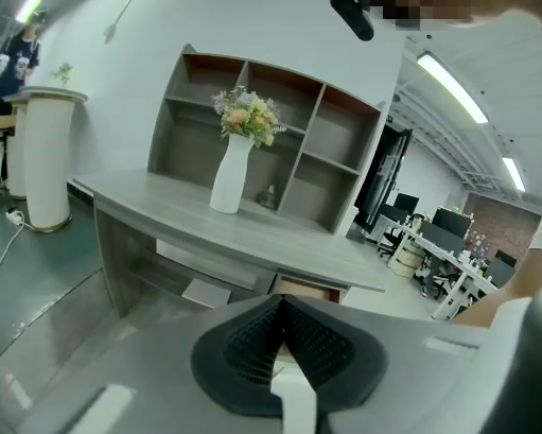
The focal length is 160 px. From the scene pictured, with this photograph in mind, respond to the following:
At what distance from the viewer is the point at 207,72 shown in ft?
1.85

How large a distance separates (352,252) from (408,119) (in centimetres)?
365.8

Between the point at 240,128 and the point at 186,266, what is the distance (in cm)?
65.6

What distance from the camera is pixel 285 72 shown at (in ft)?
1.56

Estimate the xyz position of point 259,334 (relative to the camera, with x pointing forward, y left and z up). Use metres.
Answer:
(0.078, 0.007, -0.066)

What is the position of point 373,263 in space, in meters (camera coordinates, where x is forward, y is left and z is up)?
(2.249, -1.655, -0.767)

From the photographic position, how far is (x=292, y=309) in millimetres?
94

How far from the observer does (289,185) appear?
1.942 feet

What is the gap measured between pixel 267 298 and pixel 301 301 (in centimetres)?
2.3

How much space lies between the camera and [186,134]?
2.160 ft

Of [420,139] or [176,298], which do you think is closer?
[176,298]

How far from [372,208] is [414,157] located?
1.54 m

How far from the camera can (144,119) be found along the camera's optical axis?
26.03 inches

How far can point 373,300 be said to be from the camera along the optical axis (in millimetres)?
1362

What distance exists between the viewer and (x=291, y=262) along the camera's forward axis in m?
0.34

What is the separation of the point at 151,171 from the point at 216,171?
0.30 m

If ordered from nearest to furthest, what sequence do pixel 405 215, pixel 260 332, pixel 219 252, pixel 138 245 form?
pixel 260 332
pixel 219 252
pixel 138 245
pixel 405 215

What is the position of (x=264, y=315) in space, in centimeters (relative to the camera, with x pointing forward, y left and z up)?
(8.4, 0.4, -5.7)

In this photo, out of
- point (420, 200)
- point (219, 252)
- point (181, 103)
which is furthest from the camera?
point (420, 200)

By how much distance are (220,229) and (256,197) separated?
0.38 metres

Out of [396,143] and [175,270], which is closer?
[175,270]

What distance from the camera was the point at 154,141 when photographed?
57.3 cm

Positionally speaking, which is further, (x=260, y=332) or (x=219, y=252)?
(x=219, y=252)
